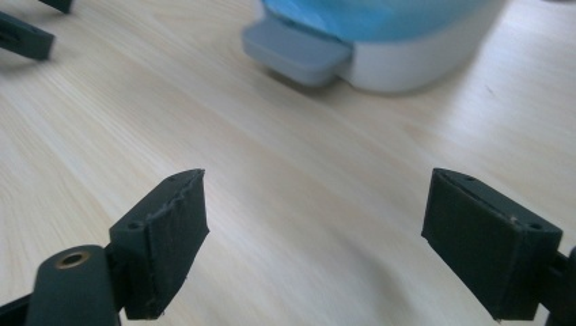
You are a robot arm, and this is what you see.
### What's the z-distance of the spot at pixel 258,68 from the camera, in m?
0.217 m

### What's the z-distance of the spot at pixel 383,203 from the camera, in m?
0.147 m

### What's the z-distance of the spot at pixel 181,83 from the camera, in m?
0.208 m

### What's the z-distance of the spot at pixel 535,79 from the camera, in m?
0.205 m

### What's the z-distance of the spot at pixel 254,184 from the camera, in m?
0.155 m

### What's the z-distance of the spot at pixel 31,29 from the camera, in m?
0.211 m

